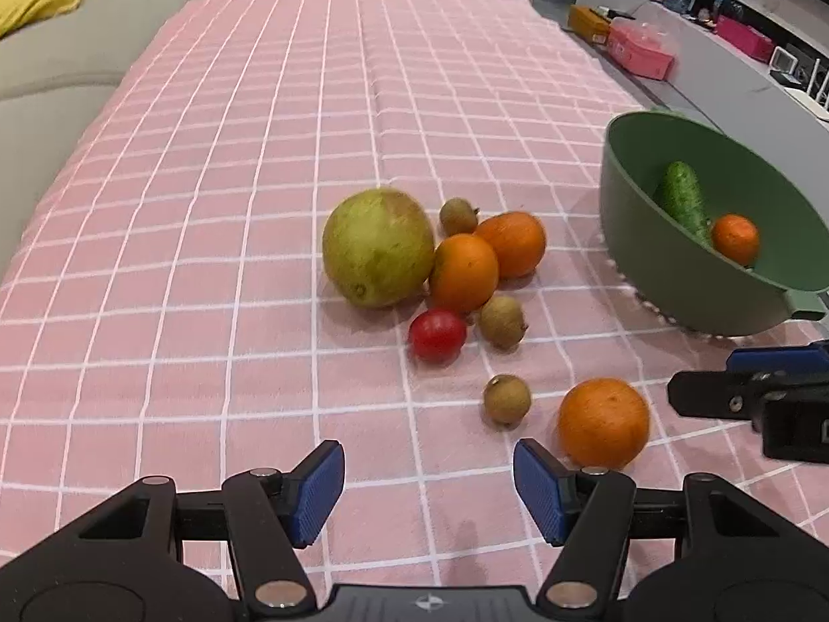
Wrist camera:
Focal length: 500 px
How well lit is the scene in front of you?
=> Fairly evenly lit
If I'm looking through this camera, how far away is the small orange at <735, 237>, in meters? No need to be exact. Just the number.
=> 0.33
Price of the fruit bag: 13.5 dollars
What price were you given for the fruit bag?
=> The fruit bag costs 13.5 dollars.
I want to know how far the thing at <758, 69> is from the camera. Answer in meters. No need to be exact. Just the number.
=> 1.30
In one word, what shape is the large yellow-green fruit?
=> Round
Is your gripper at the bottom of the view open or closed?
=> Open
